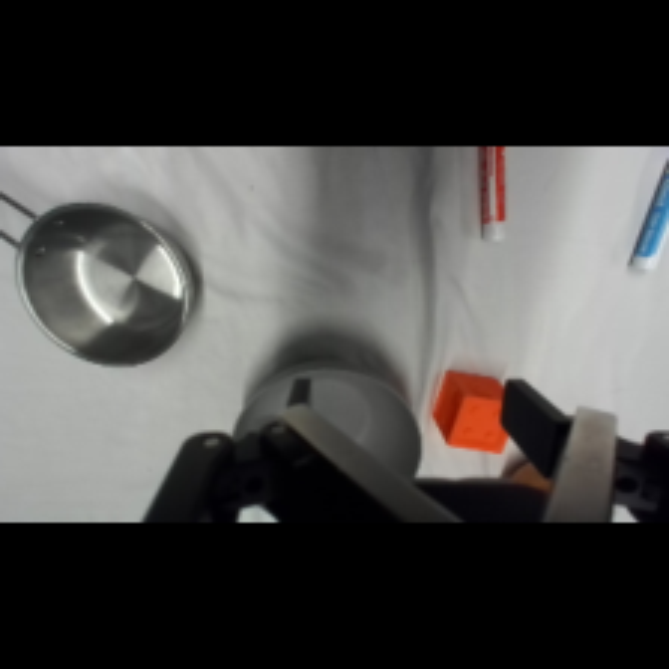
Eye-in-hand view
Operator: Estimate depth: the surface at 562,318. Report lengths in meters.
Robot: 0.355
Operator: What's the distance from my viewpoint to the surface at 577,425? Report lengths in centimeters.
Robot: 10.1
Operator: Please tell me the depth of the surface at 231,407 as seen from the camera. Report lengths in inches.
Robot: 14.9
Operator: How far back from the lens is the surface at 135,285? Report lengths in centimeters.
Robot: 33.0
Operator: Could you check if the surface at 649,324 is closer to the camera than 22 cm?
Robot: No.
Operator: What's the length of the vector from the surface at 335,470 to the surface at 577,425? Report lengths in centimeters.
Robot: 7.0
